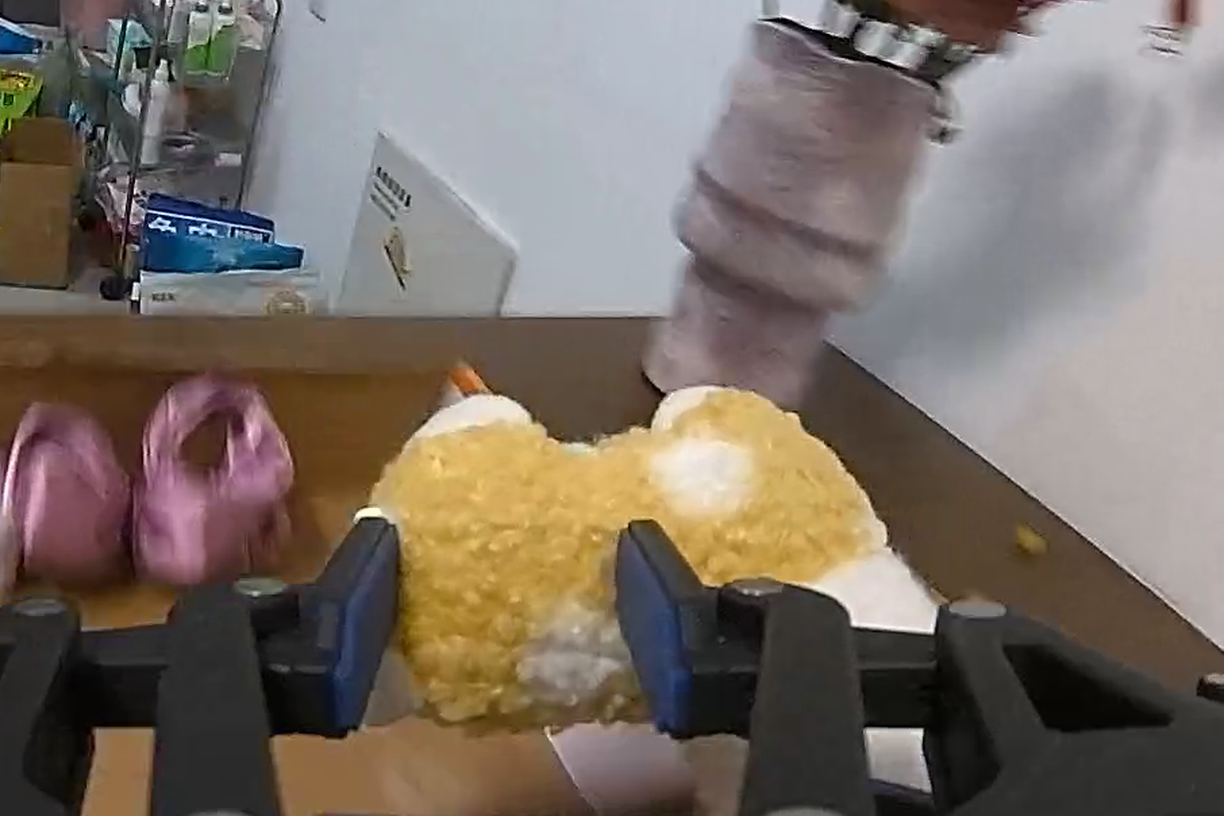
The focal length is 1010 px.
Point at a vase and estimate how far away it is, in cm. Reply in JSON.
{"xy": [808, 160], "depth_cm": 53.3}
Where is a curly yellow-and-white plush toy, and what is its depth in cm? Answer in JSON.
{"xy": [508, 519], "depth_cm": 14.1}
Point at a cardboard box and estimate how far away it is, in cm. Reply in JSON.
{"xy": [20, 160], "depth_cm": 197.3}
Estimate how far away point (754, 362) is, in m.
0.59
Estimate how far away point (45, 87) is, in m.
2.34
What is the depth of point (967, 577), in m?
0.52
